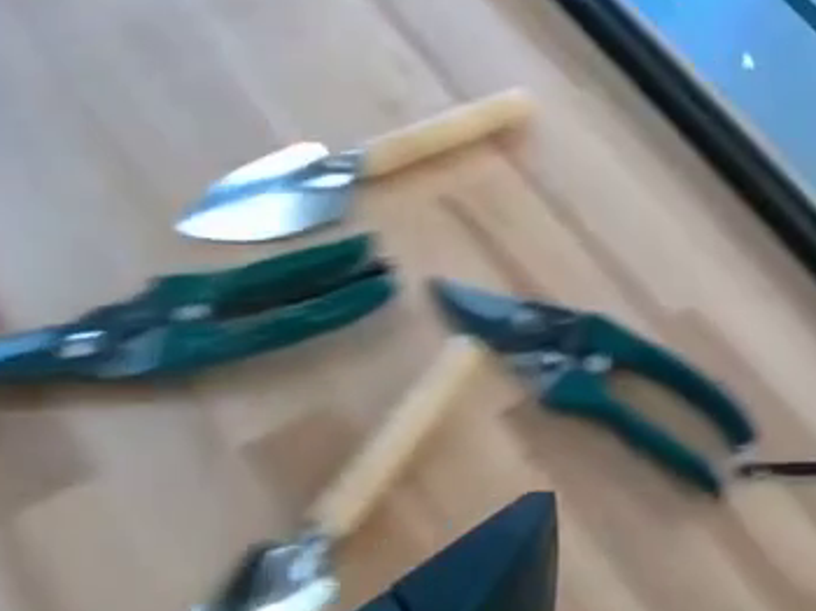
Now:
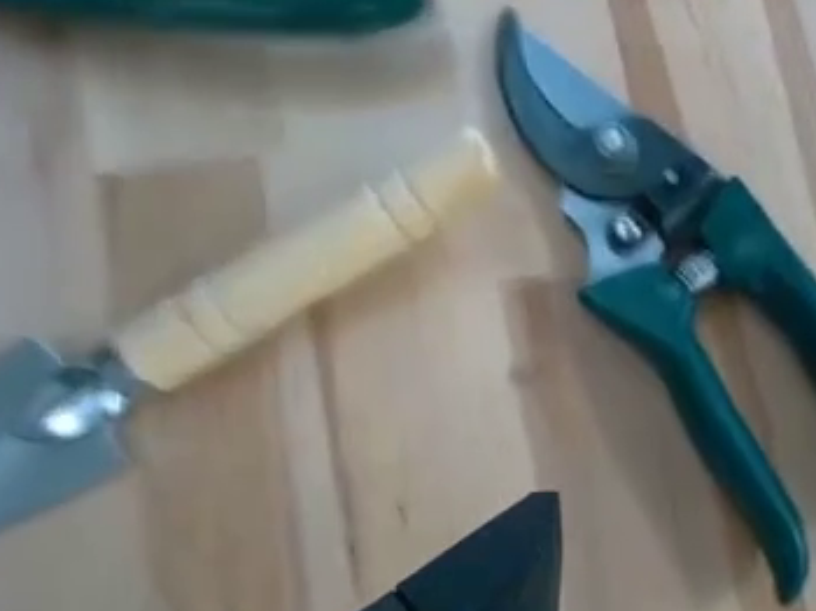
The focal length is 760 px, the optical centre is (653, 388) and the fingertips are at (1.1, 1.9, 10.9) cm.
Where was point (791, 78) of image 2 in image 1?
[597, 257]
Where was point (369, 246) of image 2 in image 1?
[423, 421]
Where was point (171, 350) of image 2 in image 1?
[346, 508]
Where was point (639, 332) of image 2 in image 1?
[581, 405]
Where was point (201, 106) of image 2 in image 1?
[283, 389]
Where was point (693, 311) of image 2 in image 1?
[604, 383]
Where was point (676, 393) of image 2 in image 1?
[614, 428]
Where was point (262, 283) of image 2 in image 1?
[377, 458]
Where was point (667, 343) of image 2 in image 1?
[599, 405]
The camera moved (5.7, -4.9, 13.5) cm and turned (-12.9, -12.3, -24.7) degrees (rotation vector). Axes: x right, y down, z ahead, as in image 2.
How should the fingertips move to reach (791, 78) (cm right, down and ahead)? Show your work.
In image 1: (597, 257)
Lens distortion: small
With the camera's turn undone = (597, 257) rotated by (12.9, 12.3, 24.7) degrees = (863, 95)
Disparity in x = 863 − 791 = 72 px
Pixels from centre = 863 − 653 = 210 px
Depth = (focal length × move right − pixels from centre × move ahead) ÷ disparity = (760 × 5.7 − 210 × 13.5) ÷ 72 = (4332 − 2835) ÷ 72 = 1497 ÷ 72 = 20.8 cm
Right of the camera = (x − centre x) × depth ÷ focal length = (791 − 653) × 20.8 ÷ 760 = 3.8 cm
Down from the camera = (y − centre y) × depth ÷ focal length = (78 − 388) × 20.8 ÷ 760 = -8.5 cm
From the fingertips = (right, down, depth) − fingertips = (3.8, -8.5, 20.8) − (1.1, 1.9, 10.9) = (2.7, -10.4, 9.9) cm
Between the fingers? no
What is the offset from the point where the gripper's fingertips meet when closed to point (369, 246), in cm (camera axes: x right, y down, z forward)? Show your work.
In image 1: (423, 421)
Lens distortion: small
With the camera's turn undone = (423, 421) rotated by (12.9, 12.3, 24.7) degrees = (628, 191)
Disparity in x = 628 − 369 = 259 px
Pixels from centre = 628 − 653 = -25 px
Depth = (focal length × move right − pixels from centre × move ahead) ÷ disparity = (760 × 5.7 − (-25) × 13.5) ÷ 259 = (4332 − (-337.5)) ÷ 259 = 4669.5 ÷ 259 = 18.0 cm
Right of the camera = (x − centre x) × depth ÷ focal length = (369 − 653) × 18.0 ÷ 760 = -6.7 cm
Down from the camera = (y − centre y) × depth ÷ focal length = (246 − 388) × 18.0 ÷ 760 = -3.4 cm
From the fingertips = (right, down, depth) − fingertips = (-6.7, -3.4, 18.0) − (1.1, 1.9, 10.9) = (-7.8, -5.3, 7.1) cm
Between the fingers? no
